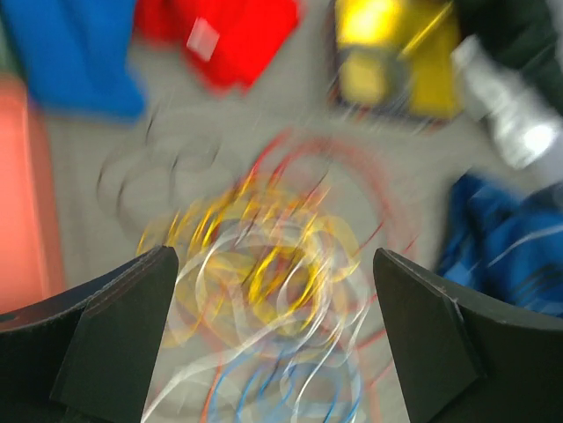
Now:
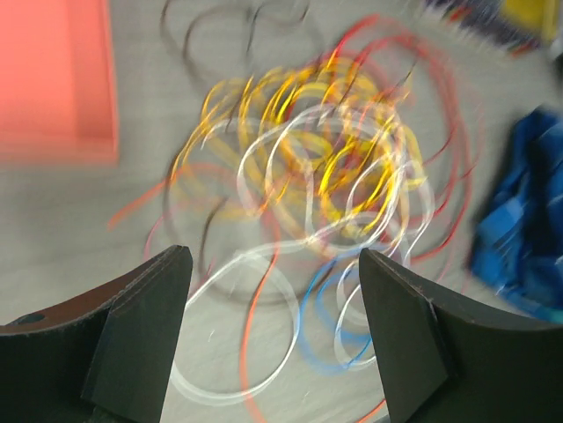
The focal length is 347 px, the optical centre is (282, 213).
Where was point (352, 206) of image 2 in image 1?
[287, 305]
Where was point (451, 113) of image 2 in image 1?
[380, 194]
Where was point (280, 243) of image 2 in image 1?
[218, 353]
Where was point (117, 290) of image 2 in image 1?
on the gripper
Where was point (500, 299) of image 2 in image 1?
hidden
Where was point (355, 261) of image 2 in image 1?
[300, 356]
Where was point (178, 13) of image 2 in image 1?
[109, 177]
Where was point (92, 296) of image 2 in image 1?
on the gripper
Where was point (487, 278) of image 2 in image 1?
hidden
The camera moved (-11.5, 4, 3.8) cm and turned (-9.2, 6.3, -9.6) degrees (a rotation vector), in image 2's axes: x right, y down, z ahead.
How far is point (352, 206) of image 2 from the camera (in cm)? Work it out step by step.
Same point in image 1: (287, 305)
Lens distortion: small
Corrected for the turn = (287, 305) rotated by (9.2, -6.3, 9.6) degrees = (239, 244)
Disparity in x = 239 - 352 = -113 px
Pixels from centre = 239 - 282 = -43 px
Depth = (focal length × move right - pixels from centre × move ahead) / disparity = (347 × (-11.5) - (-43) × 3.8) / (-113) = (-3990.5 - (-163.4)) / (-113) = -3827.1 / (-113) = 33.9 cm
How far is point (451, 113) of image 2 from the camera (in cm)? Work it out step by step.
Same point in image 1: (380, 194)
Lens distortion: small
Corrected for the turn = (380, 194) rotated by (9.2, -6.3, 9.6) degrees = (348, 152)
Disparity in x = 348 - 451 = -103 px
Pixels from centre = 348 - 282 = 66 px
Depth = (focal length × move right - pixels from centre × move ahead) / disparity = (347 × (-11.5) - 66 × 3.8) / (-103) = (-3990.5 - 250.8) / (-103) = -4241.3 / (-103) = 41.2 cm
